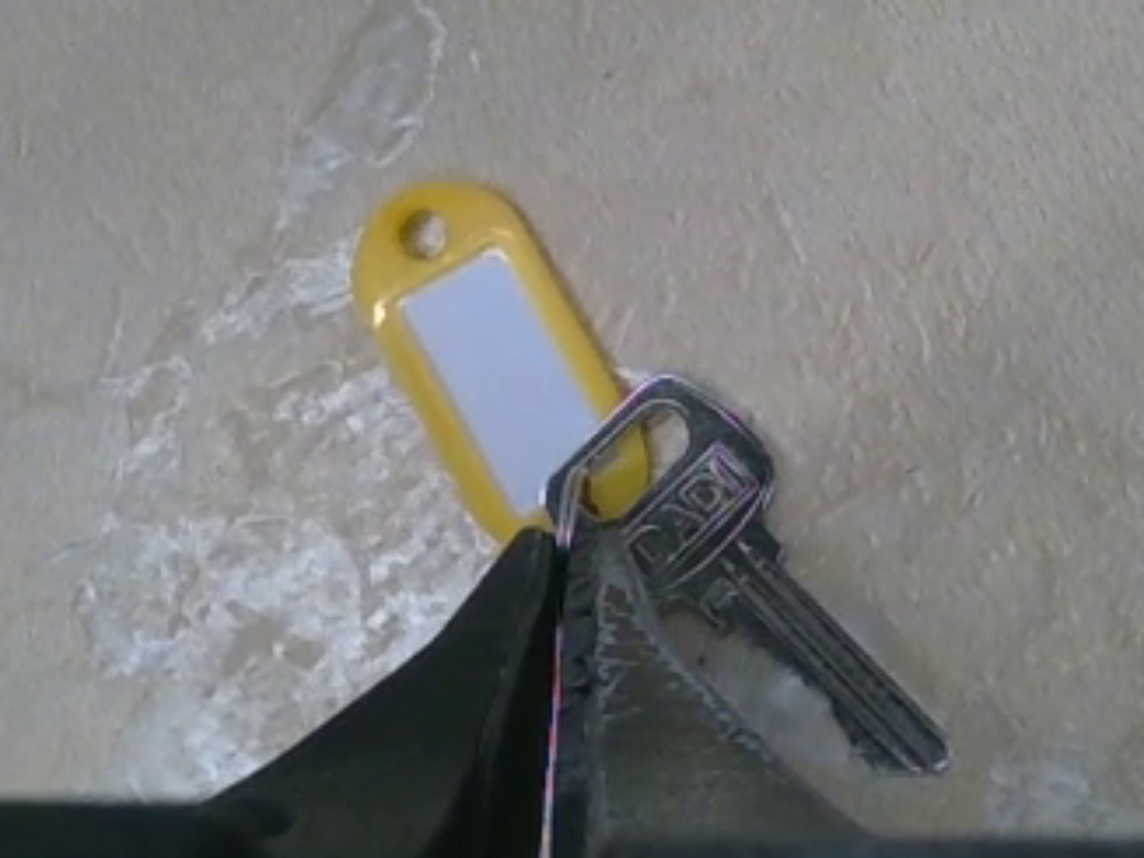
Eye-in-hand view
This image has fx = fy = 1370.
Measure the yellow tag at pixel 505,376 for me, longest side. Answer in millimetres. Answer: 39 millimetres
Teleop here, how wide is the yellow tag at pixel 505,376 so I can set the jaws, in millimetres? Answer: 23 millimetres
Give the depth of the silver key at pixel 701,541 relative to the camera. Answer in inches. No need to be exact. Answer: 6 inches
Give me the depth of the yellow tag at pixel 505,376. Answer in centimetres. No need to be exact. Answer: 16 centimetres
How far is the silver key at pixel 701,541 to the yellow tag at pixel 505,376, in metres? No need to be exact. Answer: 0.03 metres
